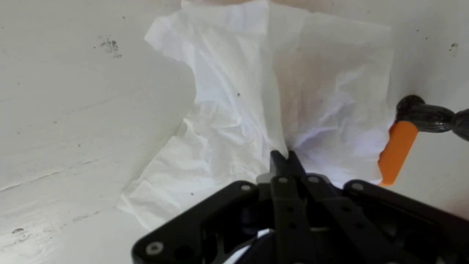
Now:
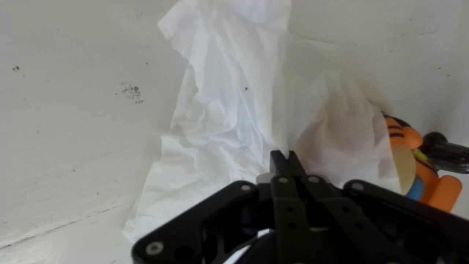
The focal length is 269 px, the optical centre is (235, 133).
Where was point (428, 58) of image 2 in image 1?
[406, 20]
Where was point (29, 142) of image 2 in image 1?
[9, 92]
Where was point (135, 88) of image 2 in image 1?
[113, 42]
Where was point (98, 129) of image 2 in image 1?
[77, 82]
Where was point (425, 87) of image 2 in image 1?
[403, 49]
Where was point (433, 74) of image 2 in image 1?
[411, 37]
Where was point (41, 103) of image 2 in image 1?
[20, 54]
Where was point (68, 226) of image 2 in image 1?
[52, 177]
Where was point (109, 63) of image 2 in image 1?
[85, 16]
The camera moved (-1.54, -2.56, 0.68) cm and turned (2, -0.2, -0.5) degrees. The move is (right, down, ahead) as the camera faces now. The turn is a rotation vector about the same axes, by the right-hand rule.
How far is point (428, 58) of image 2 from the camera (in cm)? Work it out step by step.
In image 1: (406, 20)
Lens distortion: small
With the camera's turn undone = (406, 20) rotated by (-2, 0.2, 0.5) degrees = (406, 32)
Disparity in y = 32 - 58 = -26 px
Pixels from centre = 32 - 133 = -101 px
Depth = (focal length · move down - pixels from centre · move ahead) / disparity = (269 · (-2.56) - (-101) · 0.68) / (-26) = (-688.64 - (-68.68)) / (-26) = -619.96 / (-26) = 23.8 cm
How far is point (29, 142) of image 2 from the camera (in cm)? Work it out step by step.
In image 1: (9, 92)
Lens distortion: small
With the camera's turn undone = (9, 92) rotated by (-2, 0.2, 0.5) degrees = (12, 100)
Disparity in y = 100 - 142 = -42 px
Pixels from centre = 100 - 133 = -33 px
Depth = (focal length · move down - pixels from centre · move ahead) / disparity = (269 · (-2.56) - (-33) · 0.68) / (-42) = (-688.64 - (-22.44)) / (-42) = -666.2 / (-42) = 15.9 cm
